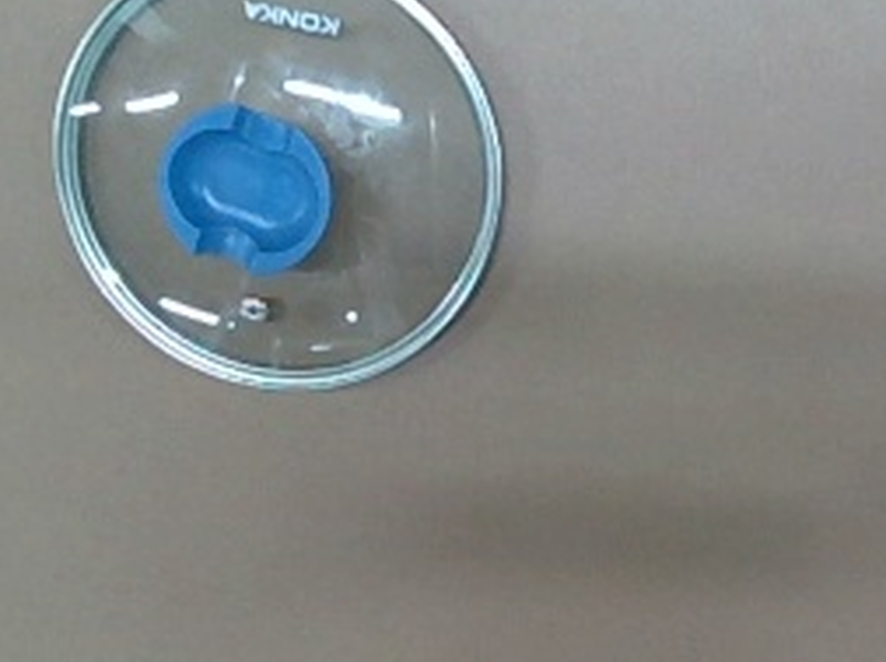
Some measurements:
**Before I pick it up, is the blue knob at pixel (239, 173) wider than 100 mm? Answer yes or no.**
No.

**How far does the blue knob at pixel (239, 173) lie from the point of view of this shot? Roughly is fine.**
That's 0.50 m.

